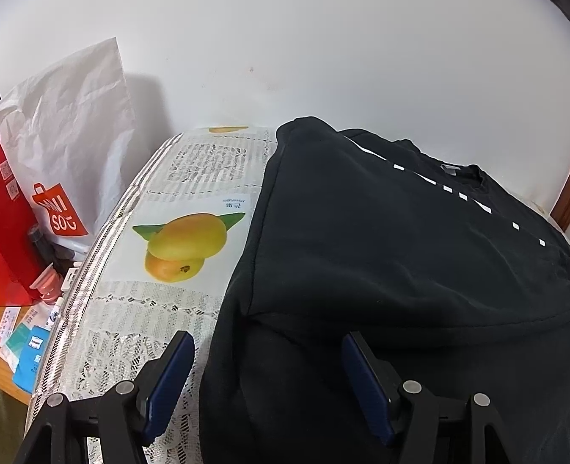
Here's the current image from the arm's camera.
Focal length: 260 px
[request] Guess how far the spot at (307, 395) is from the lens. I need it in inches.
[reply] 4.0in.
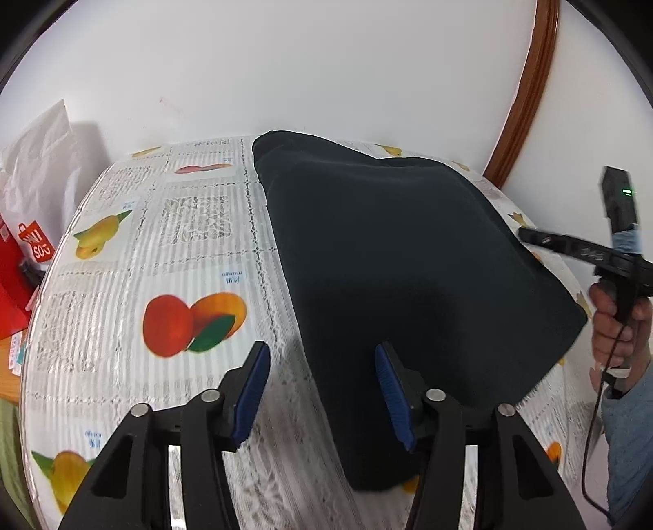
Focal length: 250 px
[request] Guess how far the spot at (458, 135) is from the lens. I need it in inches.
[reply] 20.4in.
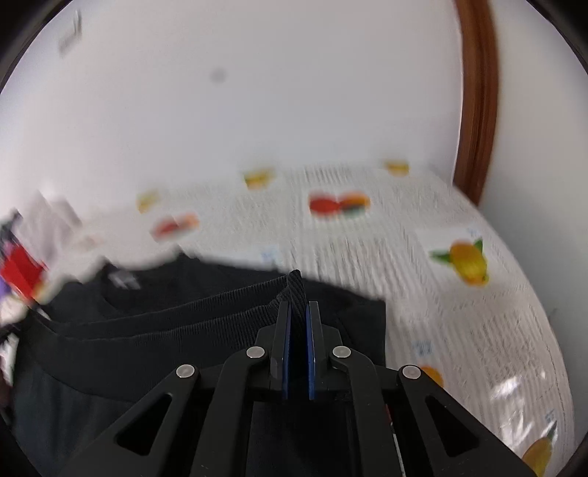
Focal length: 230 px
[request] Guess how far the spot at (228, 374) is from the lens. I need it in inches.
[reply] 2.5in.
